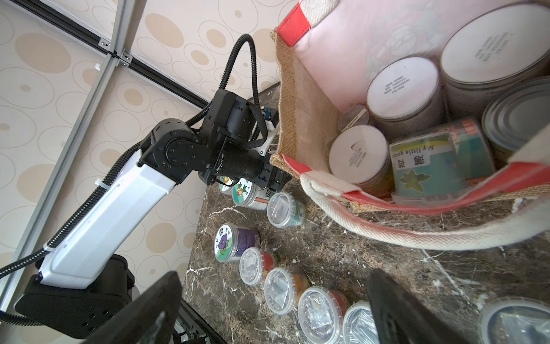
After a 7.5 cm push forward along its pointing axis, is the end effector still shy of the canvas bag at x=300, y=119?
Yes.
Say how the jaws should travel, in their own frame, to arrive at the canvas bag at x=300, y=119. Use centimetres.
It's 2.9 cm to the right, 3.8 cm up and 16.1 cm forward.
